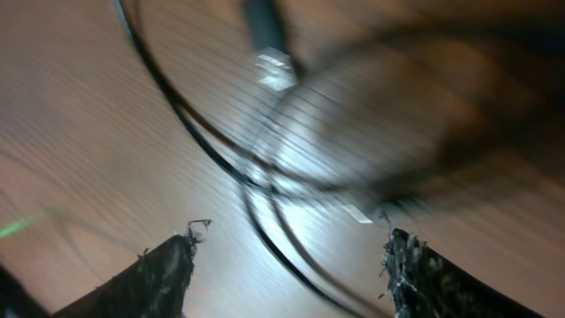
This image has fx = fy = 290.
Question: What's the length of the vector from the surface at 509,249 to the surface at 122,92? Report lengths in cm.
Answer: 21.4cm

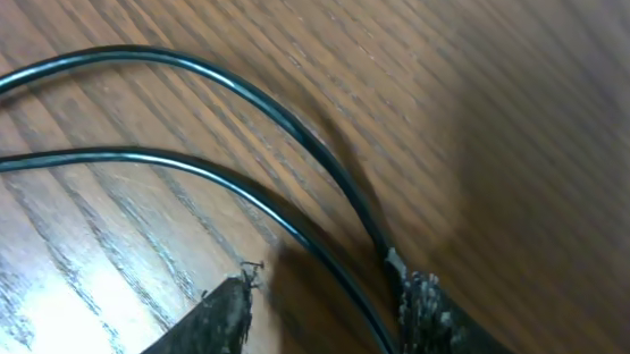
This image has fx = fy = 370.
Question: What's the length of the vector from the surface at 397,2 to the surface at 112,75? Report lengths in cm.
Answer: 10.2cm

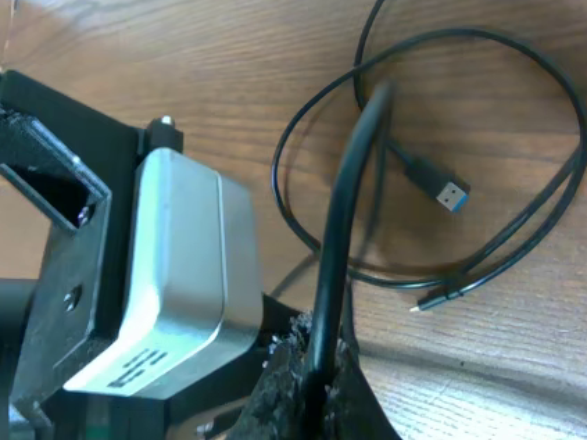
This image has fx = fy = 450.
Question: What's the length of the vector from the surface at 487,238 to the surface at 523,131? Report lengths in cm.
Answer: 5.9cm

